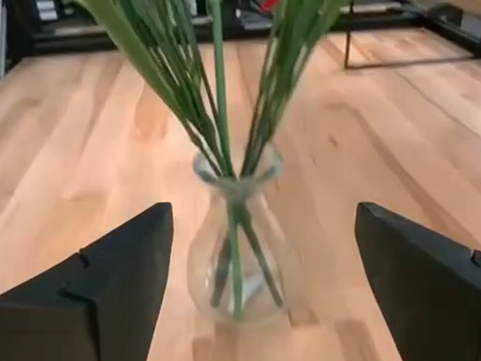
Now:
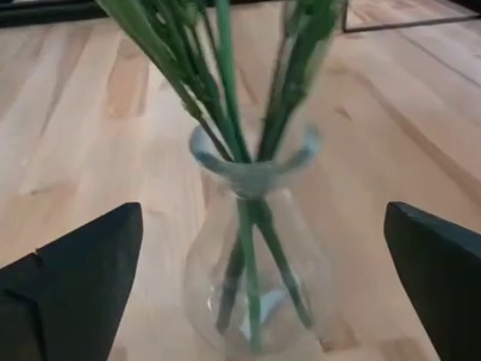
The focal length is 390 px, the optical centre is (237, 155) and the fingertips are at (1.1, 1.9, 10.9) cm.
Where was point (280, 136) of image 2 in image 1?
[258, 158]
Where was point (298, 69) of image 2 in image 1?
[273, 108]
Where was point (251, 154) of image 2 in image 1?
[236, 171]
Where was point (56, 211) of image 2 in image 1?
[93, 215]
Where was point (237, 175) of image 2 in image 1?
[226, 188]
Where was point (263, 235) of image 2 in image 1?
[245, 232]
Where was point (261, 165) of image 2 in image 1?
[243, 179]
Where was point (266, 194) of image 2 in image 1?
[246, 201]
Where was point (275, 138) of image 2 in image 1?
[255, 160]
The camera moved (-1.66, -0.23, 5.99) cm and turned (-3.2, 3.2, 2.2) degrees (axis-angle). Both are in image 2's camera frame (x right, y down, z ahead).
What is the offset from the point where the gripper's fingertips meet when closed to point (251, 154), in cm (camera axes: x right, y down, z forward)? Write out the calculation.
Match in image 1: (236, 171)
Lens distortion: small
Corrected for the turn = (236, 171) rotated by (3.2, -3.2, -2.2) degrees = (214, 150)
Shift in x = 214 - 251 = -37 px
Pixels from centre = 214 - 237 = -23 px
Depth = (focal length * move right - pixels from centre * move ahead) / shift = (390 * (-1.66) - (-23) * 5.99) / (-37) = (-647.4 - (-137.77)) / (-37) = -509.63 / (-37) = 13.8 cm
Right of the camera = (x - centre x) * depth / focal length = (251 - 237) * 13.8 / 390 = 0.5 cm
Down from the camera = (y - centre y) * depth / focal length = (154 - 155) * 13.8 / 390 = 0.0 cm
From the fingertips = (right, down, depth) - fingertips = (0.5, 0.0, 13.8) - (1.1, 1.9, 10.9) = (-0.6, -1.9, 2.9) cm
Between the fingers? no
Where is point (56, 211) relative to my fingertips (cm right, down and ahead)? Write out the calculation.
Match in image 1: (93, 215)
Lens distortion: small, but the shift is too small to rely on once the turn is undone
Depth by eye: about 25.7 cm
Right of the camera = (x - centre x) * depth / focal length = (56 - 237) * 25.7 / 390 = -11.9 cm
Down from the camera = (y - centre y) * depth / focal length = (211 - 155) * 25.7 / 390 = 3.7 cm
From the fingertips = (right, down, depth) - fingertips = (-11.9, 3.7, 25.7) - (1.1, 1.9, 10.9) = (-13.0, 1.8, 14.8) cm
Between the fingers? no
